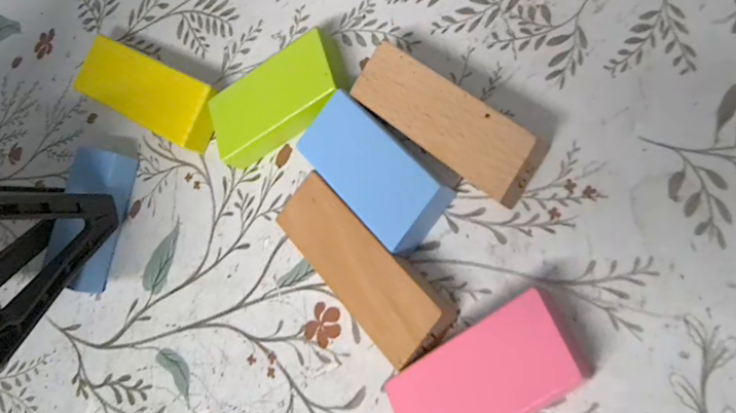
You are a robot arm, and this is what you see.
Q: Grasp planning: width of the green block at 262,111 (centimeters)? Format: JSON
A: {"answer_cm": 3.4}
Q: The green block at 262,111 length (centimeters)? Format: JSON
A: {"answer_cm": 6.3}
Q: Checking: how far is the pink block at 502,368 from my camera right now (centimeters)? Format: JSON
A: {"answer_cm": 21.5}
